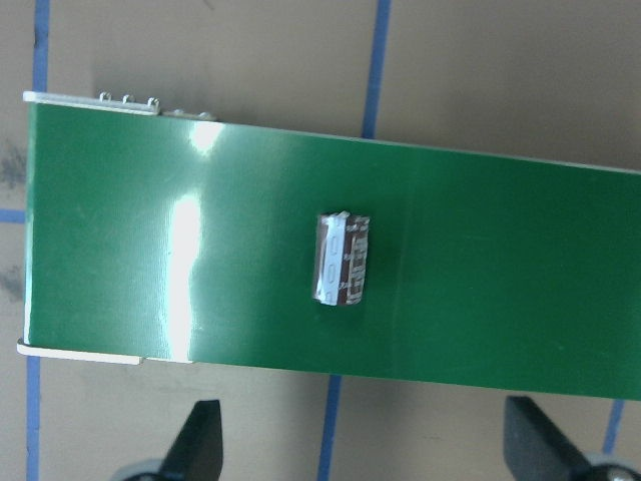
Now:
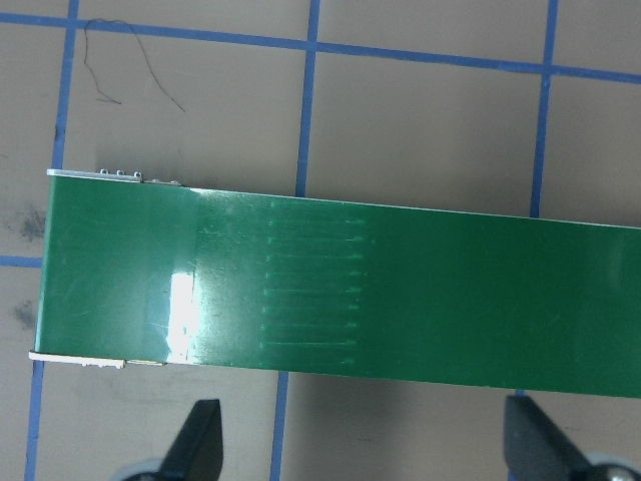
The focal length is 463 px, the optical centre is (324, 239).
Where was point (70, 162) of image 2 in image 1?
[57, 81]
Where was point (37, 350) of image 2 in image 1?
[27, 342]
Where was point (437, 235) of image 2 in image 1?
[568, 199]
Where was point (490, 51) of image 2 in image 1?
out of view
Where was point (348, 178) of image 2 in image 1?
[433, 112]
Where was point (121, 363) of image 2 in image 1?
[138, 357]
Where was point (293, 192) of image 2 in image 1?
[358, 130]
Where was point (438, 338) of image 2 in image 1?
[556, 335]
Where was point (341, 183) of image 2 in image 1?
[424, 119]
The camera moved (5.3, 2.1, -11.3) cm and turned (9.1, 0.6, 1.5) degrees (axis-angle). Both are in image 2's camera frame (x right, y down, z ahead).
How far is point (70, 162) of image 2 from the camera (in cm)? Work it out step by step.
Same point in image 1: (57, 81)
Lens distortion: small
Corrected for the turn = (57, 81) rotated by (-9.1, -0.6, -1.5) degrees = (58, 166)
Parallax in x = 58 − 70 = -12 px
Pixels from centre = 58 − 324 = -266 px
Depth = (focal length × move right − pixels from centre × move ahead) ÷ parallax = (463 × 5.3 − (-266) × (-11.3)) ÷ (-12) = (2453.9 − 3005.8) ÷ (-12) = -551.9 ÷ (-12) = 46.0 cm
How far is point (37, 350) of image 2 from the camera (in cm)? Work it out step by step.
Same point in image 1: (27, 342)
Lens distortion: small
Corrected for the turn = (27, 342) rotated by (-9.1, -0.6, -1.5) degrees = (8, 432)
Parallax in y = 432 − 350 = 82 px
Pixels from centre = 432 − 239 = 193 px
Depth = (focal length × move down − pixels from centre × move ahead) ÷ parallax = (463 × 2.1 − 193 × (-11.3)) ÷ 82 = (972.3 − (-2180.9)) ÷ 82 = 3153.2 ÷ 82 = 38.5 cm
